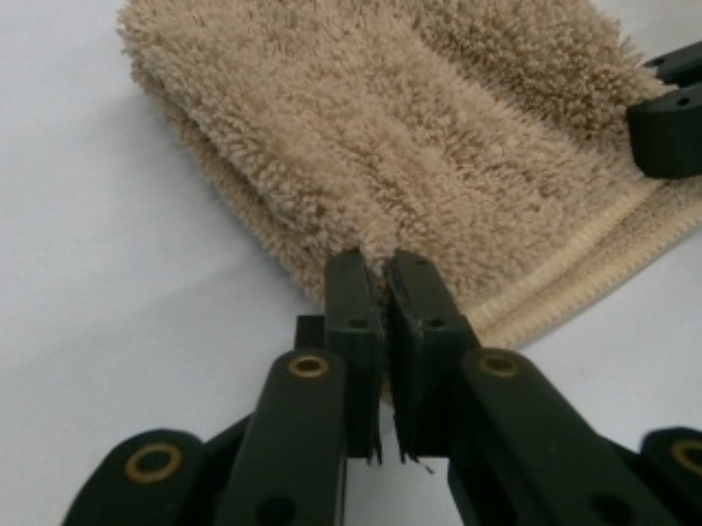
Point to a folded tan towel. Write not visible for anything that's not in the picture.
[411, 121]
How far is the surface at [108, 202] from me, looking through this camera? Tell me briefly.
I'd estimate 4.9 in.
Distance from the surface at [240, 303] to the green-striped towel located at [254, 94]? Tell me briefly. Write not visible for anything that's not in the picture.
not visible
